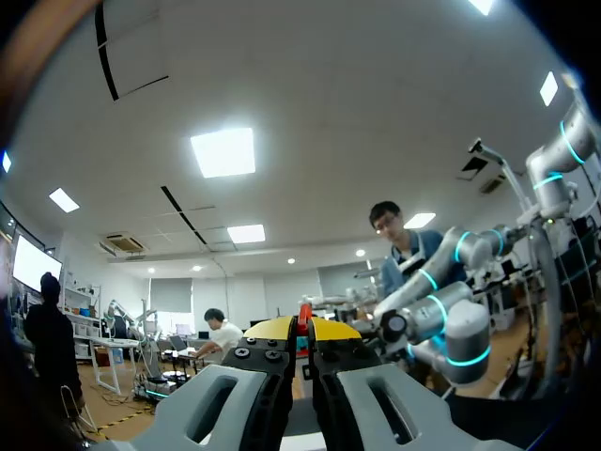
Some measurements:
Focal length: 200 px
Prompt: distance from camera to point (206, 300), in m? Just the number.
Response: 4.629

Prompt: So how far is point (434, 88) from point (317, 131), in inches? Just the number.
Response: 51.1

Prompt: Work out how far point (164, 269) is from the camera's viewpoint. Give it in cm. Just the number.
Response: 412.1

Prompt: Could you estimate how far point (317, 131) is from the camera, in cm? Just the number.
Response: 173.1

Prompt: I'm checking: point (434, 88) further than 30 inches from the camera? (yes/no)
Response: yes

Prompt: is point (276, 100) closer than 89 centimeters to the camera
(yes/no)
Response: no

